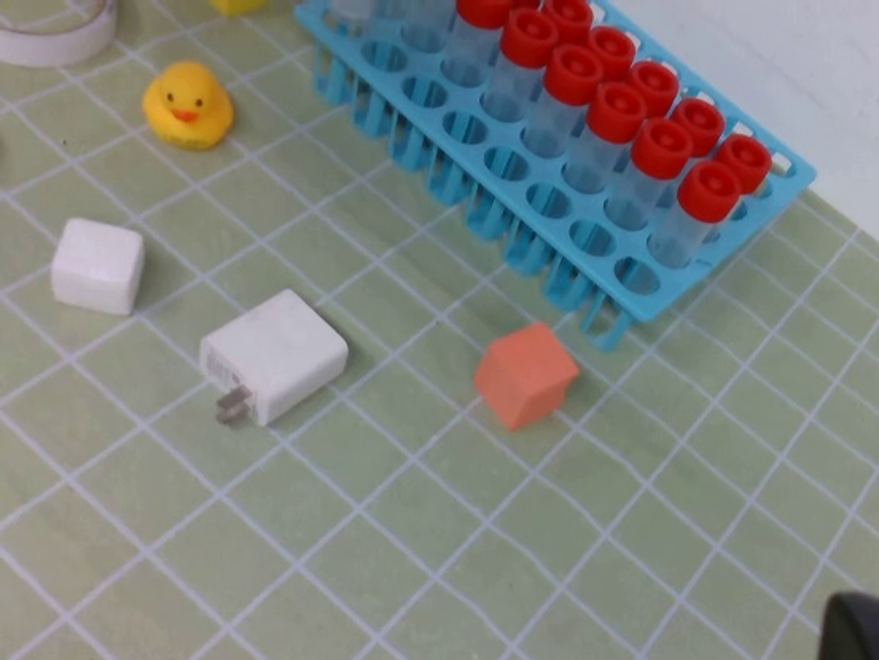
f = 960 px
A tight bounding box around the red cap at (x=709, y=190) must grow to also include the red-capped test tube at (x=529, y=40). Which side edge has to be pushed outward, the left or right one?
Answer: left
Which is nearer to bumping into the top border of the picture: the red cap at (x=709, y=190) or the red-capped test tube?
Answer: the red-capped test tube
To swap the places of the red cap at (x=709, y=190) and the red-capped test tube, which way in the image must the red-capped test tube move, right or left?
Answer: right
